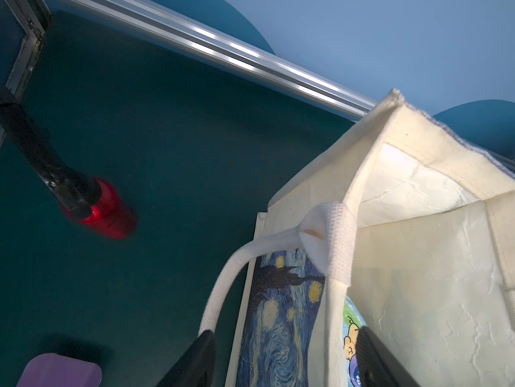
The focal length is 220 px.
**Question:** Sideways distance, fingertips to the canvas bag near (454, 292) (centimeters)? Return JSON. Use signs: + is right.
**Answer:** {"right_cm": 17.4}

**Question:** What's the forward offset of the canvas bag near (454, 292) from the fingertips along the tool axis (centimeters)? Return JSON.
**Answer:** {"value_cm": 9.9}

